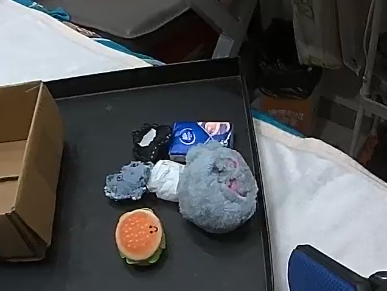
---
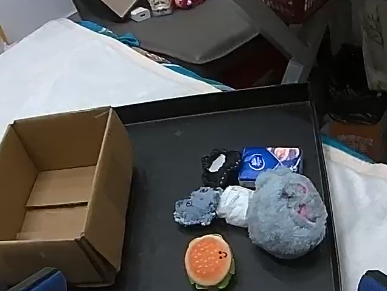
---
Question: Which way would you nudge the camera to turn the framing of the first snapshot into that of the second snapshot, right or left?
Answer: left

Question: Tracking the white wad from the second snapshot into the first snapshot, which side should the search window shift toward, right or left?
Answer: left

